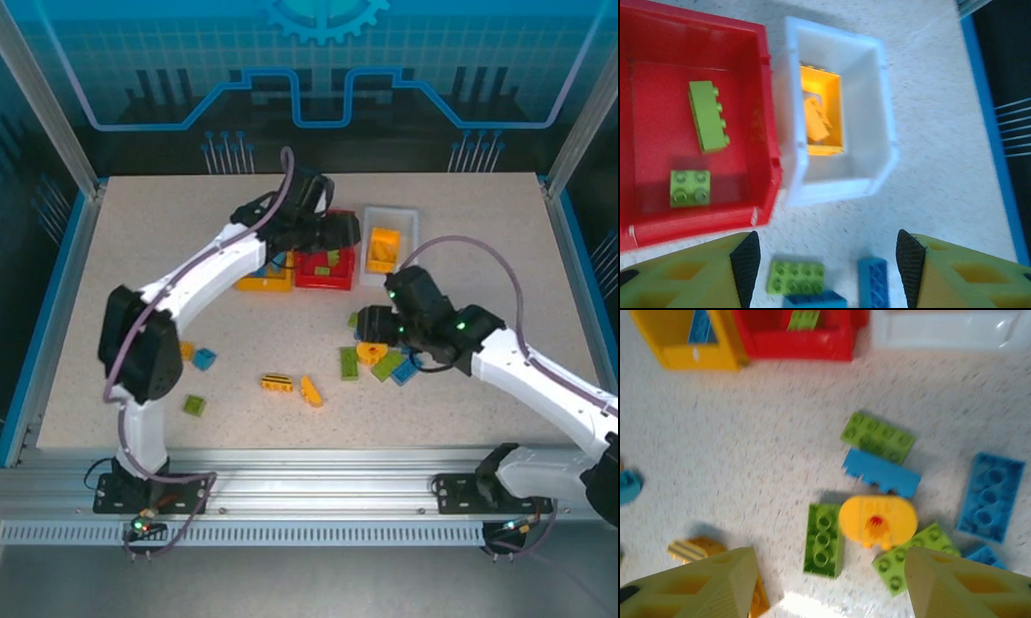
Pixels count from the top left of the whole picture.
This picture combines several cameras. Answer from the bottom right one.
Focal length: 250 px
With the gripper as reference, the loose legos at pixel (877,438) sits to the right.
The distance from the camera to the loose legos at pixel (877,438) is 23.4 cm.
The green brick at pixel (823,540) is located 14.0 cm from the end effector's fingertips.
